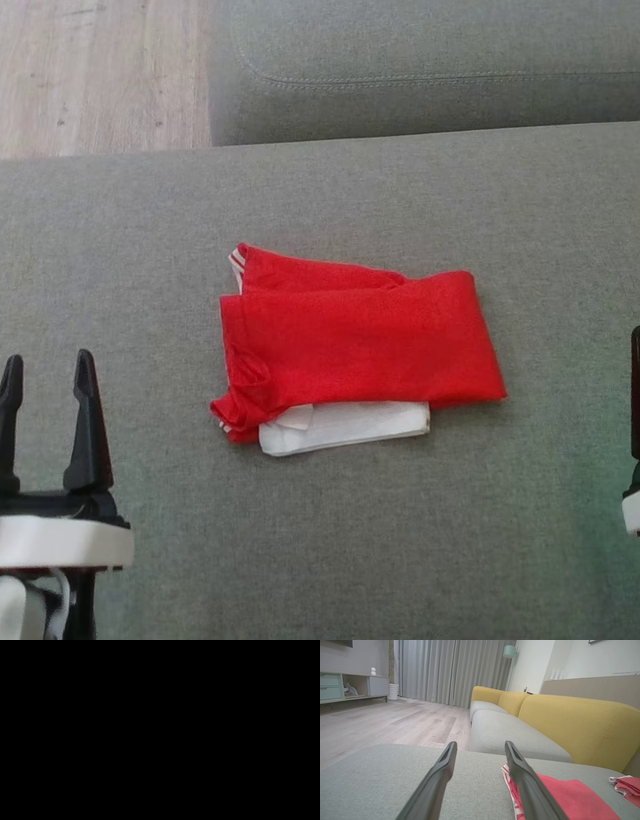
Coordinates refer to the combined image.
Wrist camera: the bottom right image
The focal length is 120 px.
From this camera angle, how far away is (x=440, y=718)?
207.6 centimetres

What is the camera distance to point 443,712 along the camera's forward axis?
2.518 metres

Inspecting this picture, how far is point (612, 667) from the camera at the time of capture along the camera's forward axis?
1049 mm

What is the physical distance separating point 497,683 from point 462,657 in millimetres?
1146

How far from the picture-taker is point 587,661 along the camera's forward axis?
52.51 inches

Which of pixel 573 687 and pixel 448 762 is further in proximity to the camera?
pixel 573 687

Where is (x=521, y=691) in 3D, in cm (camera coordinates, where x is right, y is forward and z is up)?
(82.7, 238.6, 85.9)

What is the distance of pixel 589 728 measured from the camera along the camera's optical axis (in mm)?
678

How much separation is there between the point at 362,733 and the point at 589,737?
5.836 ft

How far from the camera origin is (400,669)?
3119 mm

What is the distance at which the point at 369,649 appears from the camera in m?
2.091

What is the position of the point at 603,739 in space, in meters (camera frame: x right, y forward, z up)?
(0.655, 0.616, -0.023)

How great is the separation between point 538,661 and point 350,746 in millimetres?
2540

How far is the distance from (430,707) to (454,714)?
2.234ft

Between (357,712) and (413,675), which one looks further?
(413,675)

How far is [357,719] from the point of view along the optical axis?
1.389m

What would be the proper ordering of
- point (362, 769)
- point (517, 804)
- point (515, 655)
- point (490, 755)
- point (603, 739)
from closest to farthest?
point (517, 804)
point (362, 769)
point (490, 755)
point (603, 739)
point (515, 655)
